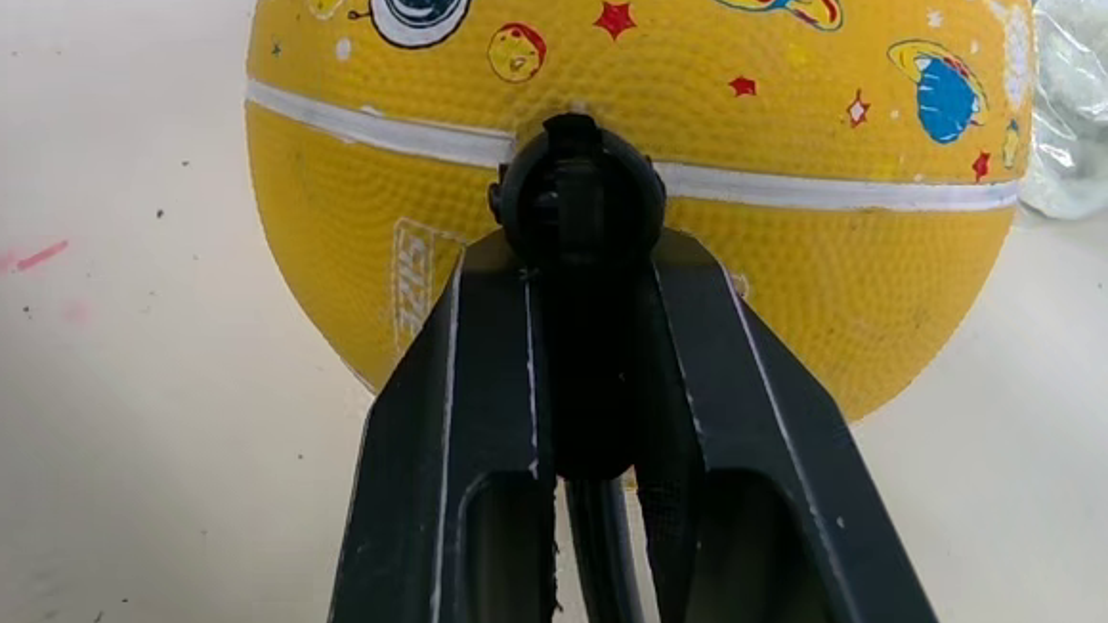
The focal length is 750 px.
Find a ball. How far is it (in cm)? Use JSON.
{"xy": [812, 50], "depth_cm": 10.0}
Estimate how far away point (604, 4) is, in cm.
9.9
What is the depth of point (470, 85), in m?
0.10
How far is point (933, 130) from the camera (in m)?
0.11
